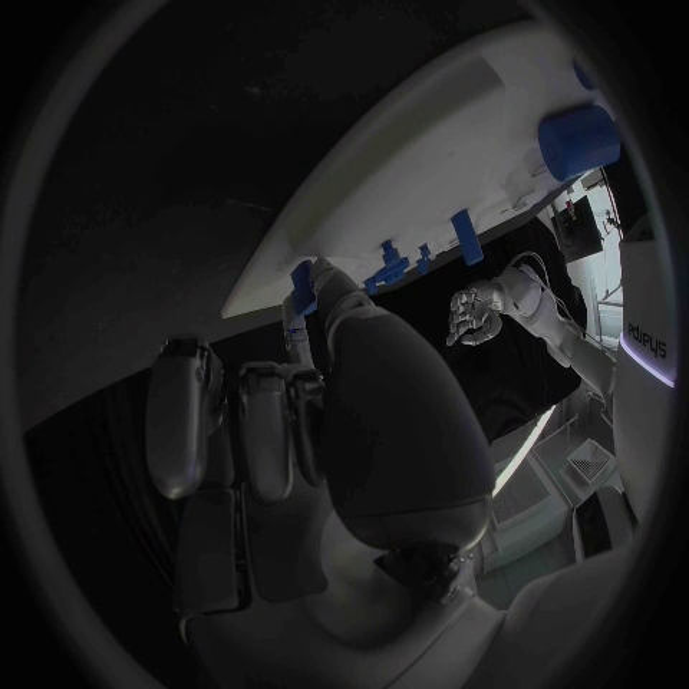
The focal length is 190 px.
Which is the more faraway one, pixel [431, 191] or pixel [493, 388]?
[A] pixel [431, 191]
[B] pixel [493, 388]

B

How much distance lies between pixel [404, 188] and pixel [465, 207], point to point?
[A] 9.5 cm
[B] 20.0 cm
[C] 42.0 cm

A

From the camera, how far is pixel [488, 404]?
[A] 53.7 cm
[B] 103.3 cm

B

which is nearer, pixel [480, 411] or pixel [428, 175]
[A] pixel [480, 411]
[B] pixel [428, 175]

B

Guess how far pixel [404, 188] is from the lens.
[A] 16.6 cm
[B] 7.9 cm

B

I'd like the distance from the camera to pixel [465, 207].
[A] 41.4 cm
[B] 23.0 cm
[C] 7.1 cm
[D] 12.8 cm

D

